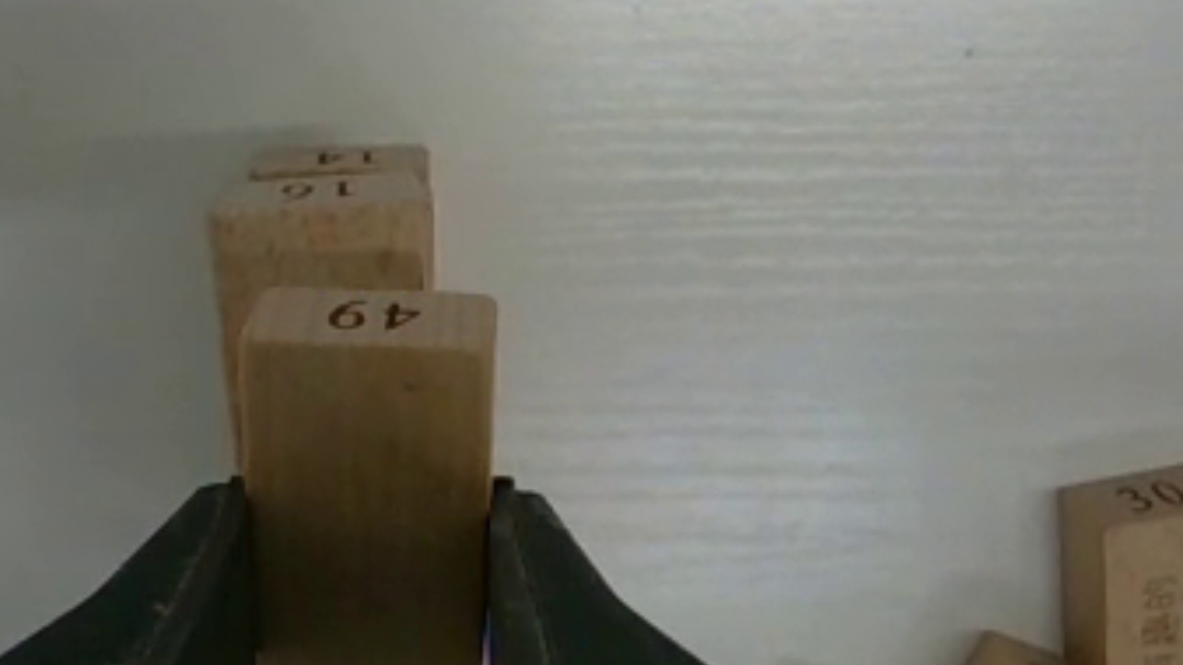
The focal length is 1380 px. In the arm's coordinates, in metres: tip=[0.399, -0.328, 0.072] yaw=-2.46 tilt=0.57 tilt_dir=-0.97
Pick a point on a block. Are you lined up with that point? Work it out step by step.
Block: pixel (369, 390)
Where the gripper would land: (371, 518)
Error right in the image ≈ 0.000 m
Error up in the image ≈ 0.018 m
Image right, in the arm's axes = (cos(yaw), sin(yaw)) = (cos(-2.46), sin(-2.46)) = (-0.777, -0.630)
Image up, in the arm's axes = (-sin(yaw), cos(yaw)) = (0.630, -0.777)
Move = error right × image right + error up × image up = 0.000 × (-0.777, -0.630) + 0.018 × (0.630, -0.777) = (0.011, -0.014) m
Target = tip + move = (0.399, -0.328) + (0.011, -0.014) = (0.410, -0.342) m
Length of the move = √(0.011² + (-0.014)²) = 0.018 m
Lined up (within 0.02 m)? 0.018 < 0.02, so yes
